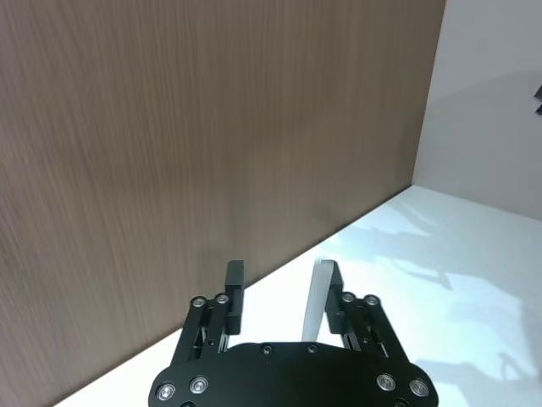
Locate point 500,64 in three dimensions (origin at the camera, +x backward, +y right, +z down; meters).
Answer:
(-0.594, 0.414, -0.255)

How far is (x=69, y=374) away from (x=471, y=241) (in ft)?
2.019

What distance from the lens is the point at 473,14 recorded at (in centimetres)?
59.3

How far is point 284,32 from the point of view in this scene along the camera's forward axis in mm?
367

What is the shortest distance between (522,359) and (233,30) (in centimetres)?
46.3

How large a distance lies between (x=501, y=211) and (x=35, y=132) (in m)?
0.786

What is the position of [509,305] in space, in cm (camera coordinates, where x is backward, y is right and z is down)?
(-43.9, 31.9, 13.3)

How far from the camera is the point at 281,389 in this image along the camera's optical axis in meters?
0.101

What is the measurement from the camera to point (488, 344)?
1.248 ft

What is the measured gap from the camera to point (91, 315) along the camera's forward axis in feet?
1.012

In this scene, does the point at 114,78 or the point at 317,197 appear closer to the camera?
the point at 114,78

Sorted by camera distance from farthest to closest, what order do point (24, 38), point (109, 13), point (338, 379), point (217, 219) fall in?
point (217, 219) → point (109, 13) → point (24, 38) → point (338, 379)

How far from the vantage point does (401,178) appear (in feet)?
2.441

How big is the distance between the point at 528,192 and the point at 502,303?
1.047 ft

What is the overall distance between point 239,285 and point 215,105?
23.5 centimetres

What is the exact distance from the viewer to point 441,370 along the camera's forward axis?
34.6 centimetres

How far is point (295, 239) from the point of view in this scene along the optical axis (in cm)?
51.5

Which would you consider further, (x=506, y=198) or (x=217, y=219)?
(x=506, y=198)

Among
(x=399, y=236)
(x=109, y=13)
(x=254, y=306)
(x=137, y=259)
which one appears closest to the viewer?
(x=109, y=13)

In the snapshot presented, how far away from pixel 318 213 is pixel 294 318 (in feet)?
0.602

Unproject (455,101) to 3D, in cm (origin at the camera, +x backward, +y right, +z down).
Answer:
(-66.5, 37.3, -21.0)

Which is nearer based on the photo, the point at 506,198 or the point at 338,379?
the point at 338,379

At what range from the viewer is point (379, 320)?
0.445ft
